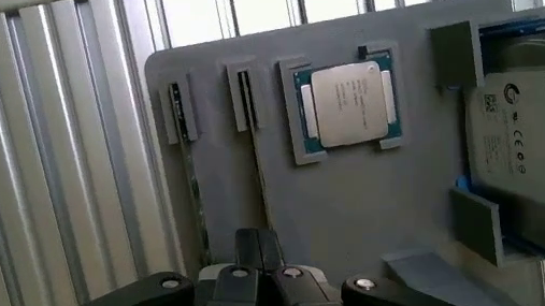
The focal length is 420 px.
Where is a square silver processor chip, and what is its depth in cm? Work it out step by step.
Location: (347, 90)
Edge pixels: (344, 65), (355, 142)
Size in pixels = sqrt((355 - 344)**2 + (142 - 65)**2) = 78 px
True size ~ 4.2 cm
Depth = focal length * true size / size in pixels = 420 * 4.2 / 78 = 22.6 cm
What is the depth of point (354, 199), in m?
0.25
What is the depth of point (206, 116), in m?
0.24
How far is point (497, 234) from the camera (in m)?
0.21
